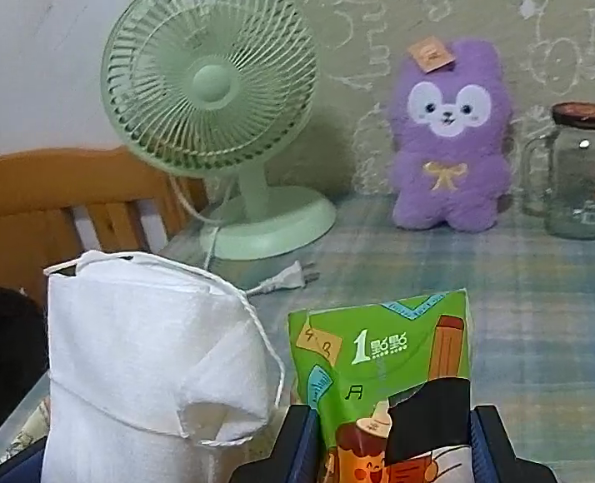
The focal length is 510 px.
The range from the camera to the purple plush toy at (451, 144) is 526 millimetres.
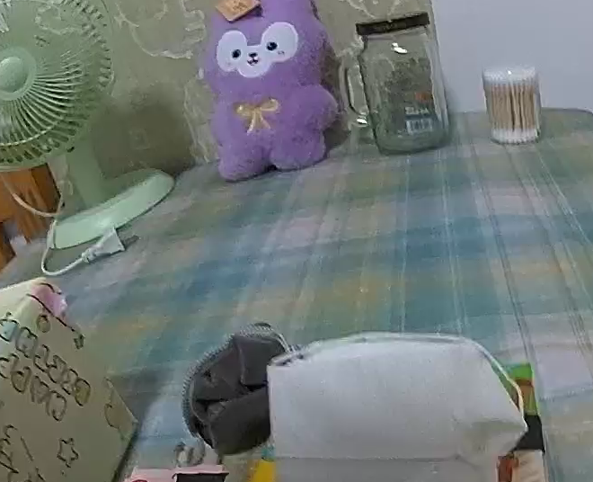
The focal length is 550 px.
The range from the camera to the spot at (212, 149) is 727 millimetres.
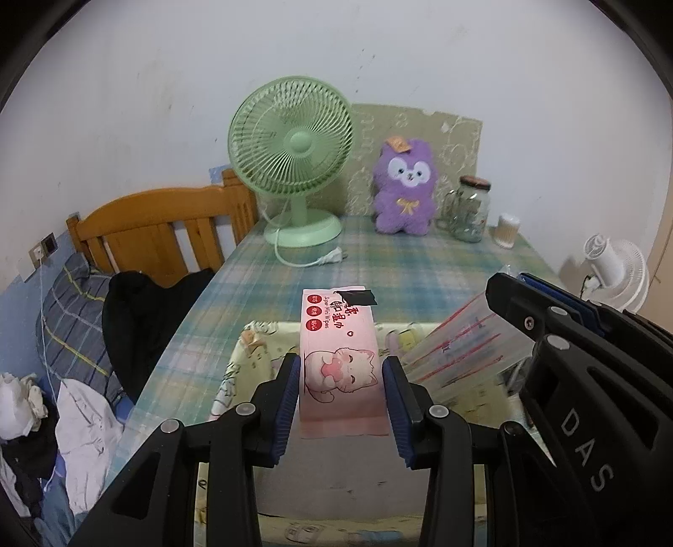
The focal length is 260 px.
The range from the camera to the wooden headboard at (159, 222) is 637 millimetres.
